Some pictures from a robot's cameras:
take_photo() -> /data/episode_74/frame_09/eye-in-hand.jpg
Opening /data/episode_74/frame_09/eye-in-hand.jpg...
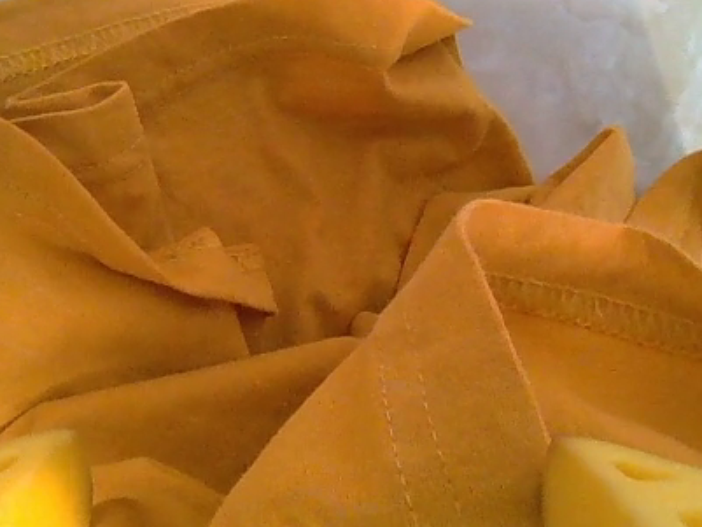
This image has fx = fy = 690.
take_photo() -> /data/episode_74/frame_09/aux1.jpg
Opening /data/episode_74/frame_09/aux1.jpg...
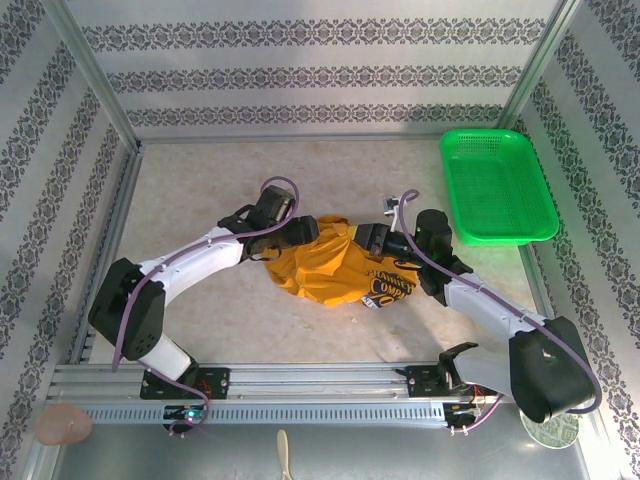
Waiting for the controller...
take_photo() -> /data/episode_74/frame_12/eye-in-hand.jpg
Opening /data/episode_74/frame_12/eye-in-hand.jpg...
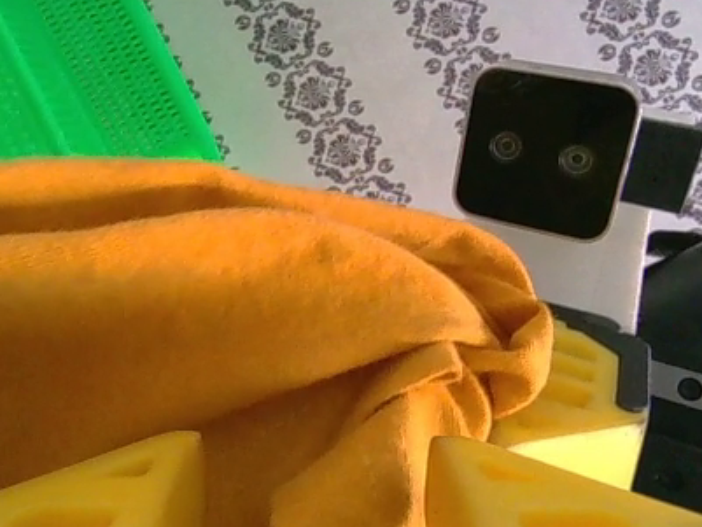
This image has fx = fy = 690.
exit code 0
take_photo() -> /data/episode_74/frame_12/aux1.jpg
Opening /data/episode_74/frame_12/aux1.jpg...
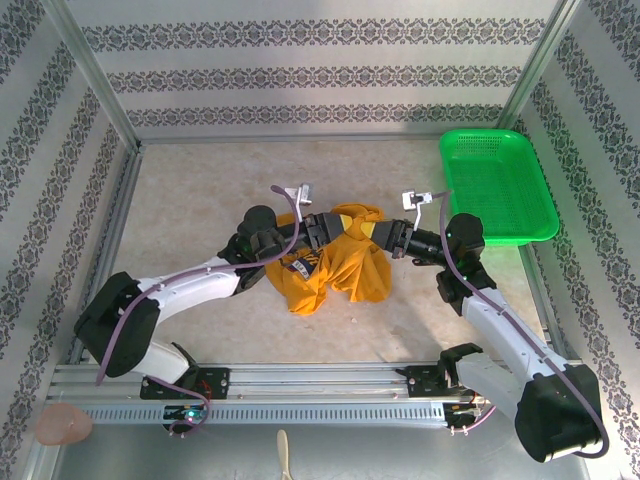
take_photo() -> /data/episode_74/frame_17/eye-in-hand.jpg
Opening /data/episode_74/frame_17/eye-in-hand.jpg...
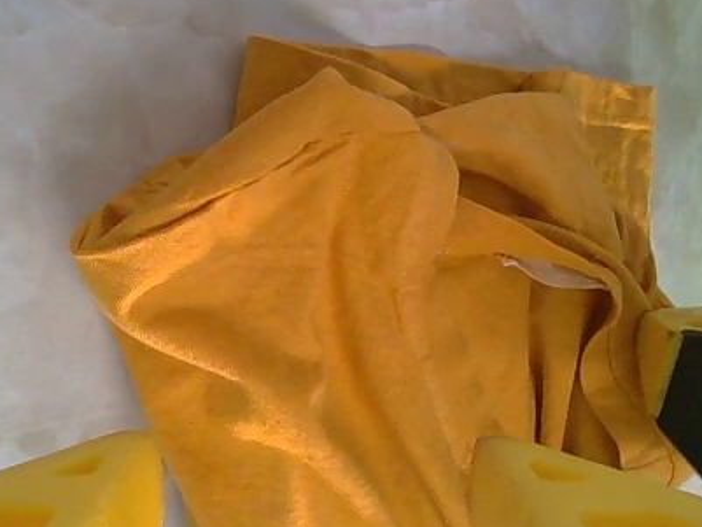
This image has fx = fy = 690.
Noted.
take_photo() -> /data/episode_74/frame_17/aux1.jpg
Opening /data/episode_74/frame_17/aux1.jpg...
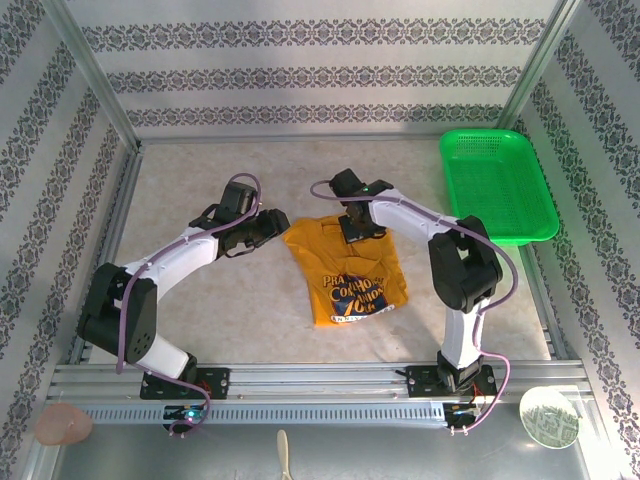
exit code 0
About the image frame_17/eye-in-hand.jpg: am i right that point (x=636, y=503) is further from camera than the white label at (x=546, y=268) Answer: No
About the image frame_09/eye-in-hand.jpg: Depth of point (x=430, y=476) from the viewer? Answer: ~102mm
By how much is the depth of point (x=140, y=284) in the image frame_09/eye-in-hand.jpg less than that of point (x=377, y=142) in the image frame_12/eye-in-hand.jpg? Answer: 458mm
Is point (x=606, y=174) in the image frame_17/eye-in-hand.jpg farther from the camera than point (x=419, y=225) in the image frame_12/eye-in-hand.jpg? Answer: Yes
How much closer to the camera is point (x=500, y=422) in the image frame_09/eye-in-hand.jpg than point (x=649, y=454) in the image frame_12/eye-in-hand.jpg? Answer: 75mm
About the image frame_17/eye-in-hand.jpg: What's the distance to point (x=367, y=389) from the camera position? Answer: ~201mm
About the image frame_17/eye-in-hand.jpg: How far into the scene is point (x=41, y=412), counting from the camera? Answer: ~174mm
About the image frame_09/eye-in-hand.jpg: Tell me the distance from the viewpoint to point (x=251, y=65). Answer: ~204mm
